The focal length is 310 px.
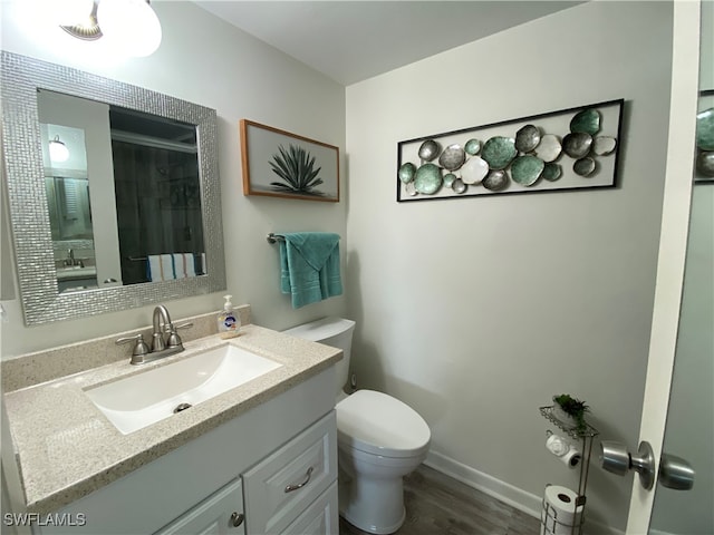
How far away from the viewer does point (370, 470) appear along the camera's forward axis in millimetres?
1255

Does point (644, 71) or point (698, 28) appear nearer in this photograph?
point (698, 28)

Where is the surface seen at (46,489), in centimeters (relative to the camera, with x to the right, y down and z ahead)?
(-51, 37, 51)

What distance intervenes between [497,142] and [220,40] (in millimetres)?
1228

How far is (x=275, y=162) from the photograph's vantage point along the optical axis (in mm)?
1465

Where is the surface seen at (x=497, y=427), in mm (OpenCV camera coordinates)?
(683, 781, 1521)

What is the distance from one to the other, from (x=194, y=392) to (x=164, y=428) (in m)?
0.42

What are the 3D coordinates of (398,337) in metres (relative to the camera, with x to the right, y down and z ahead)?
(0.24, 0.40, 1.80)

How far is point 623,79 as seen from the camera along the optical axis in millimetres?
1140

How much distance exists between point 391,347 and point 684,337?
141 cm

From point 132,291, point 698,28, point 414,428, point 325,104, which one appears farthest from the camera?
point 325,104

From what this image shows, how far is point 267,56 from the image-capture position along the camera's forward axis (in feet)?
4.67

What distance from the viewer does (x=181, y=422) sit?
0.69m

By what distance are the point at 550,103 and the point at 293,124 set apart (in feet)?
3.75

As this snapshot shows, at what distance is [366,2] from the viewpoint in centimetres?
117

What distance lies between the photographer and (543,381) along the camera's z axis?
1.39 metres

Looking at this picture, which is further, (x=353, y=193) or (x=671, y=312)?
(x=353, y=193)

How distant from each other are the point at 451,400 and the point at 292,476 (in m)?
0.99

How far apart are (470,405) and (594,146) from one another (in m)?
1.28

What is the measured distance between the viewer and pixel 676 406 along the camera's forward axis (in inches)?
21.1

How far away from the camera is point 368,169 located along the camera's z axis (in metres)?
1.80

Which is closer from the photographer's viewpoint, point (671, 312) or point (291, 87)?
point (671, 312)

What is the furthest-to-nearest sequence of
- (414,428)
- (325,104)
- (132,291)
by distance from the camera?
(325,104) > (414,428) > (132,291)
